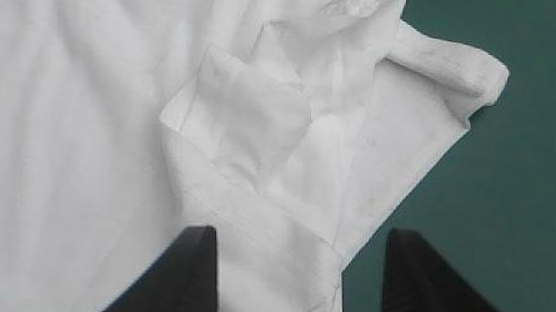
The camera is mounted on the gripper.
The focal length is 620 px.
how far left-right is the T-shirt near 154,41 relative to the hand Roughly 81 mm left for the T-shirt near 154,41.
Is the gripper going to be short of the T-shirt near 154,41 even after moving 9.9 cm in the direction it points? yes
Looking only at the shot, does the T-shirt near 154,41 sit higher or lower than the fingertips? The T-shirt near 154,41 is higher in the shot.
